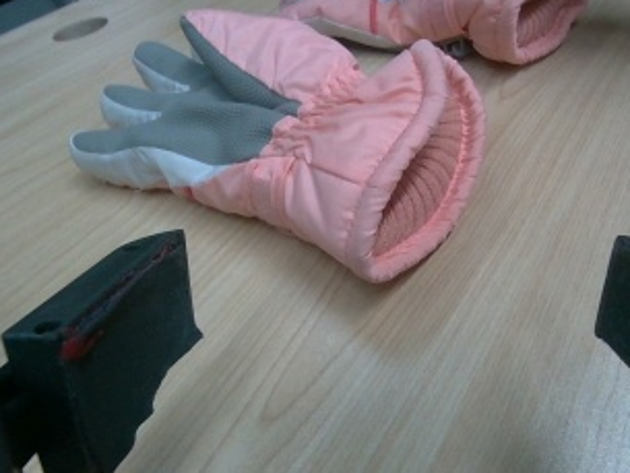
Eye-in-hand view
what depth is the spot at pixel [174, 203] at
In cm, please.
21.6
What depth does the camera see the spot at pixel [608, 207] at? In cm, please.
16.1
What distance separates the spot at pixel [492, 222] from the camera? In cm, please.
16.8
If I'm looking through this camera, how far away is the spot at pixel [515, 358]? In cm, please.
12.9
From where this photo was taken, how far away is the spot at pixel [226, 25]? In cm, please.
22.6
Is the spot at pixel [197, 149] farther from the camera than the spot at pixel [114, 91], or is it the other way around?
spot at pixel [114, 91]
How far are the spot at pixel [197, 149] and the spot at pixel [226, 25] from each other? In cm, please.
7.5
